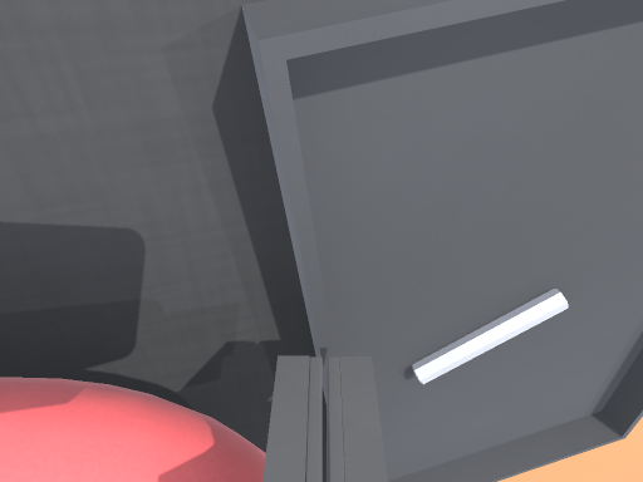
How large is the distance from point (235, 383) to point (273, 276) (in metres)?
0.043

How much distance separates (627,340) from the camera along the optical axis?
0.174m

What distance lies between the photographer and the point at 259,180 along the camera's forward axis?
8.9 centimetres

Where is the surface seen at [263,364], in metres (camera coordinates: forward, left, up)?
(0.129, 0.016, -0.035)

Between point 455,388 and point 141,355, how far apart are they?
0.351ft

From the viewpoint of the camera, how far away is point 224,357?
12.2cm

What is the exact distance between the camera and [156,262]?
0.096 m

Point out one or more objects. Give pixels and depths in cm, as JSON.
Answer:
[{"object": "tray", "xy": [466, 214], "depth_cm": 10.6}]

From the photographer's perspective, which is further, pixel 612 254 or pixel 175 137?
pixel 612 254

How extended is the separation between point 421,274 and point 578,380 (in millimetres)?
117

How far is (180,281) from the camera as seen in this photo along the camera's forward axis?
101 millimetres

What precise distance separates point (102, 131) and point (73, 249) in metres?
0.026

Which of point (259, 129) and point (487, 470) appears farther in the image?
point (487, 470)

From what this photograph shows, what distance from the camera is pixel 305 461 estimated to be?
0.223 feet

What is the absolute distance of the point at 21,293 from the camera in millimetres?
92

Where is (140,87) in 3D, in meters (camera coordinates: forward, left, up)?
(0.072, 0.029, 0.024)

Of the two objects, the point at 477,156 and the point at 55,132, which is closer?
the point at 55,132

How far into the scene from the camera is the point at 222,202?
9.0 cm
